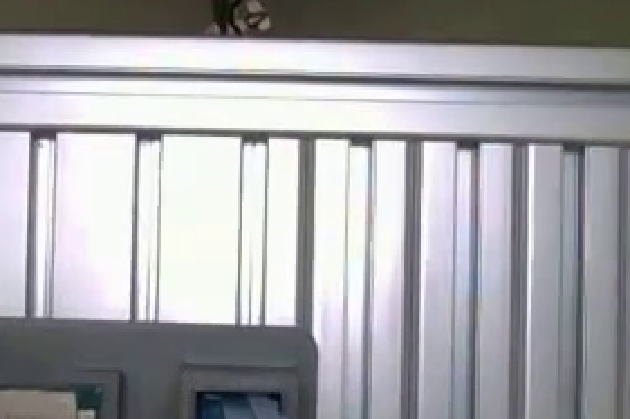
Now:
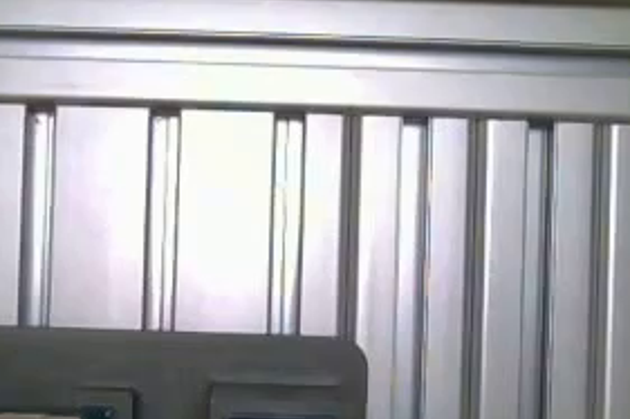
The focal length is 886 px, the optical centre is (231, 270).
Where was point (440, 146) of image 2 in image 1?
[380, 166]
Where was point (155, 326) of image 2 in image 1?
[142, 317]
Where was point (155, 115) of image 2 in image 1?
[141, 140]
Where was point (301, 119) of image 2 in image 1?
[262, 143]
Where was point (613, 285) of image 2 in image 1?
[527, 283]
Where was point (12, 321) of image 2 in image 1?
[20, 313]
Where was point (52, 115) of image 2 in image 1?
[53, 141]
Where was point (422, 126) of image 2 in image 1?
[365, 149]
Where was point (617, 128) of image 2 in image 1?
[530, 150]
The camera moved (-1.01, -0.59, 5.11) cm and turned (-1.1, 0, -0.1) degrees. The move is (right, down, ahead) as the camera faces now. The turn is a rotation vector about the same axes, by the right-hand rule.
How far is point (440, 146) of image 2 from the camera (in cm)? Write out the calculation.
Match in image 1: (380, 166)
Lens distortion: small
Corrected for the turn = (380, 166) rotated by (1.1, 0, 0.1) degrees = (381, 149)
Disparity in x = 381 - 440 = -59 px
Pixels from centre = 381 - 231 = 150 px
Depth = (focal length × move right - pixels from centre × move ahead) / disparity = (886 × (-1.01) - 150 × 5.11) / (-59) = (-894.86 - 766.5) / (-59) = -1661.36 / (-59) = 28.2 cm
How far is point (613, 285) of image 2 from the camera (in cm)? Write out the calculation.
Match in image 1: (527, 283)
Lens distortion: small
Corrected for the turn = (527, 283) rotated by (1.1, 0, 0.1) degrees = (527, 267)
Disparity in x = 527 - 613 = -86 px
Pixels from centre = 527 - 231 = 296 px
Depth = (focal length × move right - pixels from centre × move ahead) / disparity = (886 × (-1.01) - 296 × 5.11) / (-86) = (-894.86 - 1512.56) / (-86) = -2407.42 / (-86) = 28.0 cm
